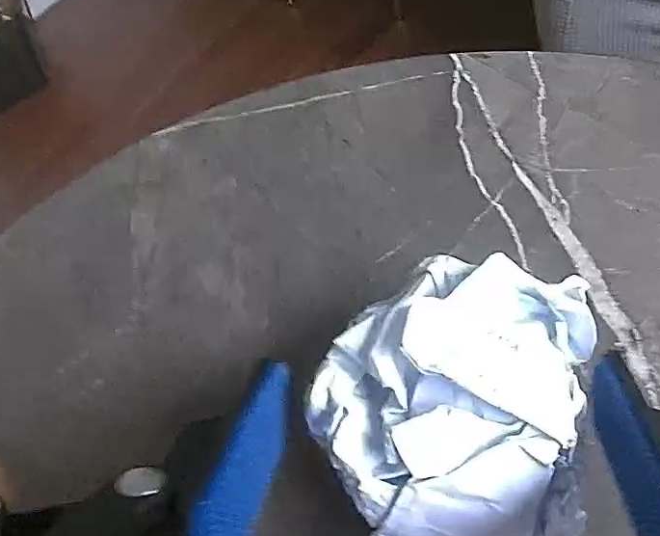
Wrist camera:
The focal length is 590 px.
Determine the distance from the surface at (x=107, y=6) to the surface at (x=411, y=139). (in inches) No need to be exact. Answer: 70 in
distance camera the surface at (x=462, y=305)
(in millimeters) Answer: 111 mm
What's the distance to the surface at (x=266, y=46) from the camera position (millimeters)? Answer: 1234 mm
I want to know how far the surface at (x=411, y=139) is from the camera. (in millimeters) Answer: 192 mm
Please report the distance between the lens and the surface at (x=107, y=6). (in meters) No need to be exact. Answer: 1.62 m
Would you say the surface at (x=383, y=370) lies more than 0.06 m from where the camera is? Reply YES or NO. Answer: YES
